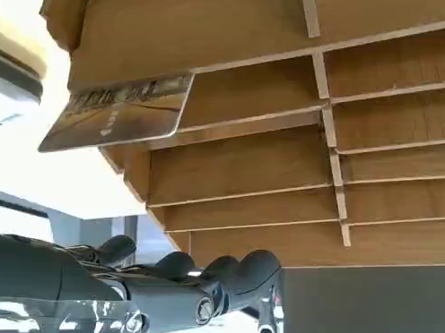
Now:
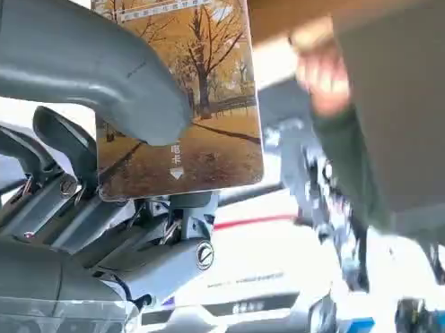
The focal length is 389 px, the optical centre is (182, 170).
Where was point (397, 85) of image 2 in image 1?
[316, 293]
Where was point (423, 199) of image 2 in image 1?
out of view
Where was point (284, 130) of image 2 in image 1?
hidden
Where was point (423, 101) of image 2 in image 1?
[333, 317]
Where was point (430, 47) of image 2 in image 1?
[347, 272]
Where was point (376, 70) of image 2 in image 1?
[303, 273]
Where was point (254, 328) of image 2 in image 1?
out of view
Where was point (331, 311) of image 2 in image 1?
out of view
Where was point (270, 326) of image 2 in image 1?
out of view
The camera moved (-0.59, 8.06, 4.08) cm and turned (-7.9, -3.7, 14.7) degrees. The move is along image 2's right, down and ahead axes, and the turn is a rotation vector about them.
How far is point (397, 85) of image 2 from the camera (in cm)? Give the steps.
Same point in image 1: (316, 293)
Lens distortion: small
With the camera's turn undone = (316, 293) rotated by (7.9, 3.7, -14.7) degrees = (361, 198)
Shift in y = 198 - 85 = 113 px
Pixels from centre = 198 - 170 = 28 px
Depth = (focal length · move down - pixels from centre · move ahead) / shift = (389 · 8.06 - 28 · 4.08) / 113 = (3135.34 - 114.24) / 113 = 3021.1 / 113 = 26.7 cm
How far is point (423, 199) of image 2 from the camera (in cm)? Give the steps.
Same point in image 1: out of view, so can't triangulate
Depth by eye ≈ 23.7 cm
